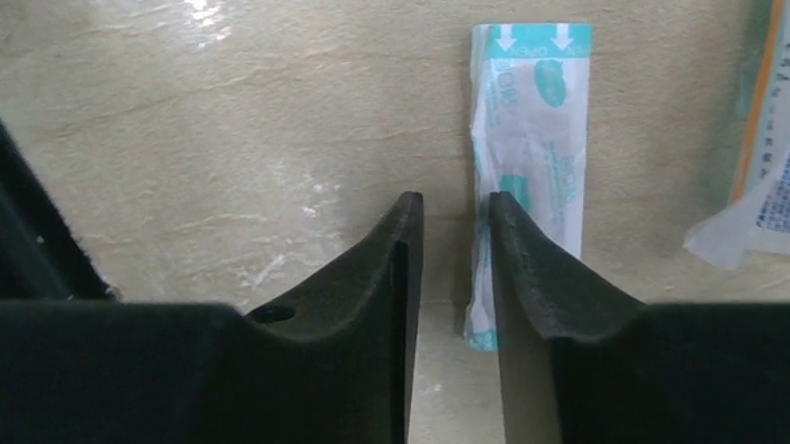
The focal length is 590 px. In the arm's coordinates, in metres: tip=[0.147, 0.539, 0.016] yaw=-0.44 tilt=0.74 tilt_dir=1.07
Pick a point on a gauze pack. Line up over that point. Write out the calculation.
Gauze pack: pixel (528, 55)
Where the gripper would land: (455, 198)
Offset right in the picture: about 0.017 m
Offset up in the picture: about 0.037 m
Picture right, in the arm's axes = (cos(yaw), sin(yaw)) = (cos(-0.44), sin(-0.44)) = (0.905, -0.426)
Picture up, in the arm's axes = (-sin(yaw), cos(yaw)) = (0.426, 0.905)
Move = offset right * picture right + offset up * picture up = 0.017 * (0.905, -0.426) + 0.037 * (0.426, 0.905) = (0.031, 0.026) m
New position = tip + move = (0.147, 0.539) + (0.031, 0.026) = (0.178, 0.565) m
Length of the move = sqrt(0.031^2 + 0.026^2) = 0.040 m
Lined up before moving (within 0.02 m)? 0.040 >= 0.02, so no
